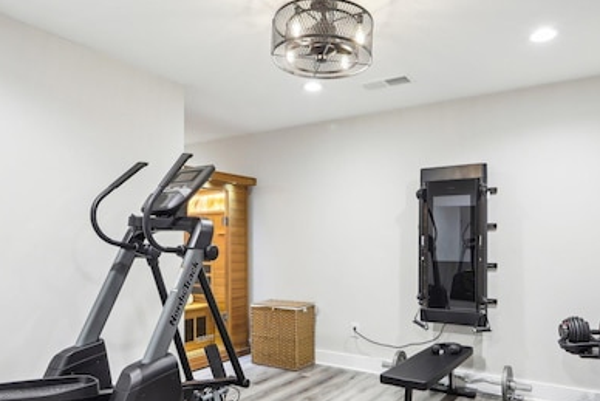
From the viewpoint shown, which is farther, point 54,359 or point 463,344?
point 463,344

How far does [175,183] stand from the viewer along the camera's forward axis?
275cm

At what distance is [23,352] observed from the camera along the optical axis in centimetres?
260

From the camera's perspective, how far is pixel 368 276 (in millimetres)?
4437

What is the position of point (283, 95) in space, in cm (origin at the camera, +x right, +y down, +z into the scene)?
(-14, -91, 404)

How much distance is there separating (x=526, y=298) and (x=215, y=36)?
3.10 m

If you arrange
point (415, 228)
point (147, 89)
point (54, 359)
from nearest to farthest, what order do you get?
point (54, 359), point (147, 89), point (415, 228)

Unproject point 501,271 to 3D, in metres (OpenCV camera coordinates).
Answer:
(1.72, 0.61, 3.73)

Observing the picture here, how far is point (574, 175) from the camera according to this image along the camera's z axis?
139 inches

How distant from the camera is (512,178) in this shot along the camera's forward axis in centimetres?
377

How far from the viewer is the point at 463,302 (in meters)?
3.75

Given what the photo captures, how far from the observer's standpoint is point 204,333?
462 centimetres

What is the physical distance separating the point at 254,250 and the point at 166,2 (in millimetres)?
3223

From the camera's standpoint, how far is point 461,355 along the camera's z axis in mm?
3417

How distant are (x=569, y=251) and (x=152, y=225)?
3123mm

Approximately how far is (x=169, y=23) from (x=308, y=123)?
7.73ft

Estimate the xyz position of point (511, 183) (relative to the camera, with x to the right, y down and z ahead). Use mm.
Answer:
(1785, -131, 3776)

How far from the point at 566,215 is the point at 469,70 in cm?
138

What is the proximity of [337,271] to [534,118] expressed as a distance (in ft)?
7.48

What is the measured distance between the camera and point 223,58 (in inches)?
129

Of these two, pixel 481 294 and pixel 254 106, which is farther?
pixel 254 106

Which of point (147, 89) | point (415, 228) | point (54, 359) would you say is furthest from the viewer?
point (415, 228)
